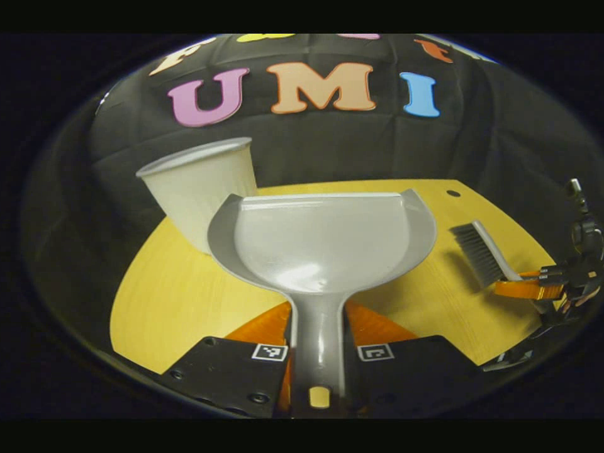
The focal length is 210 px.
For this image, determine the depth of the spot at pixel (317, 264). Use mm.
172 mm
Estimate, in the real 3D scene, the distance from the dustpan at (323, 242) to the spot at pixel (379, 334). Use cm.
11.2 cm
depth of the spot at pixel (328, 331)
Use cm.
10.2 cm
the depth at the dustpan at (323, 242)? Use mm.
184 mm
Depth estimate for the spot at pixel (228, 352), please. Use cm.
6.6 cm
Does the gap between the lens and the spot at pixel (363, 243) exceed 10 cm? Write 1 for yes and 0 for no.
1
